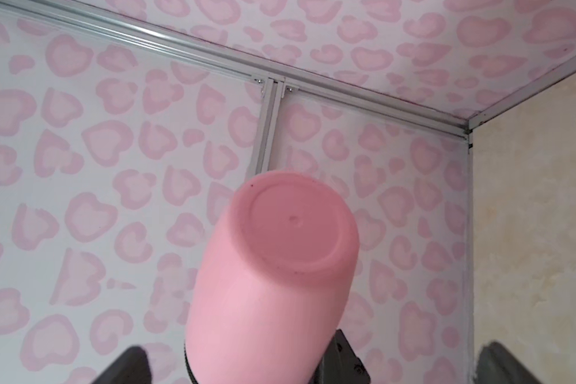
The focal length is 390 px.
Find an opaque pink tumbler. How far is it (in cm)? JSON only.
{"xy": [275, 273], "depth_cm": 14.7}
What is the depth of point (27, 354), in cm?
53.2
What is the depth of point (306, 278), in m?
0.149
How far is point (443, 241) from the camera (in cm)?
75.2
